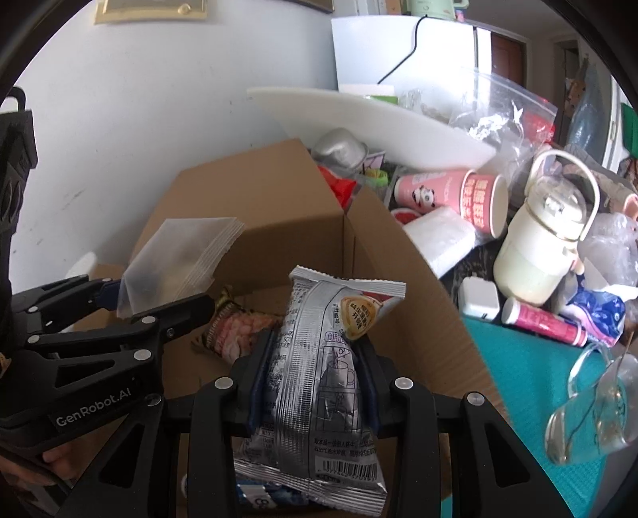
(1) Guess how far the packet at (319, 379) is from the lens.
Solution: 0.079 metres
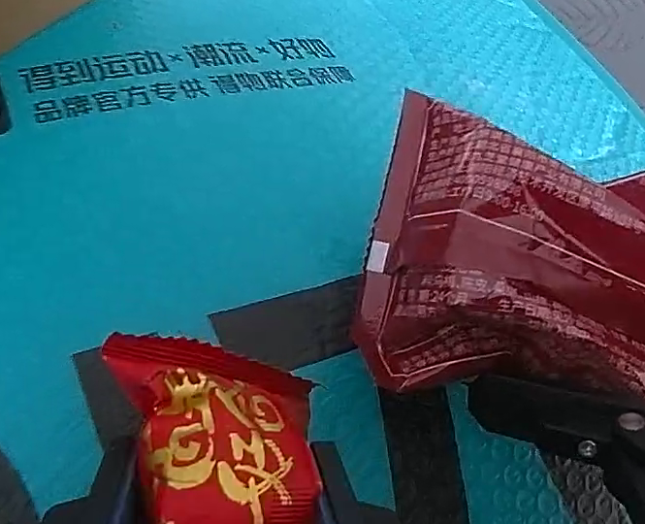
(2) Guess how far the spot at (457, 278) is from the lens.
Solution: 0.149 metres
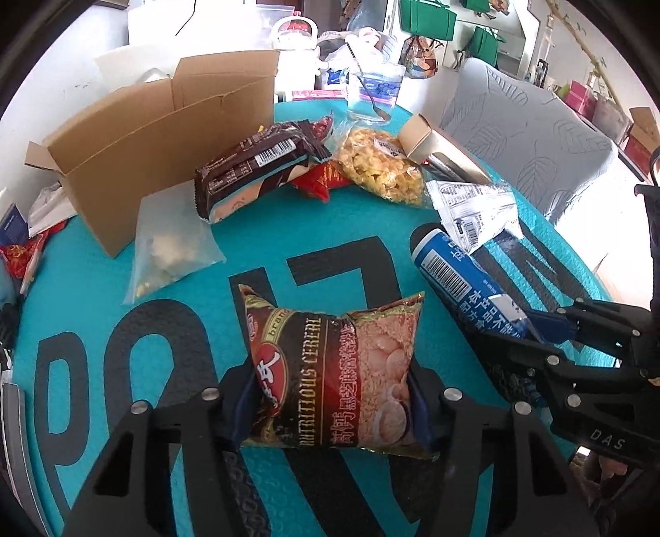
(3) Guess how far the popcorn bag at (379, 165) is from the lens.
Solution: 0.194 metres
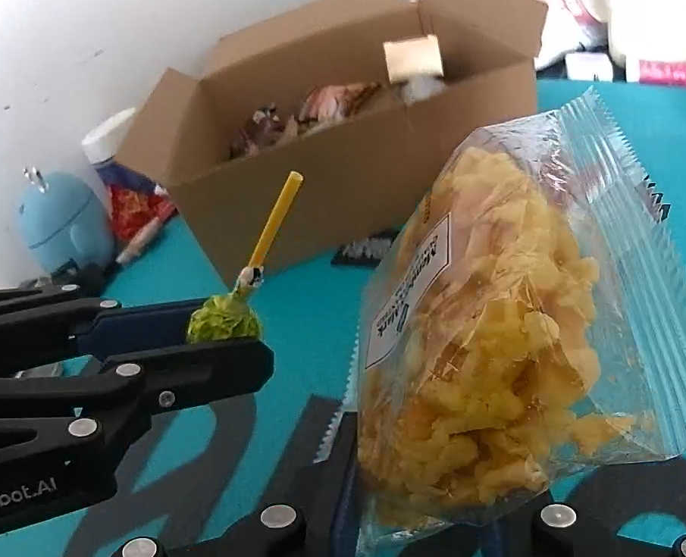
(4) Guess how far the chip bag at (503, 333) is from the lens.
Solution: 0.069 metres
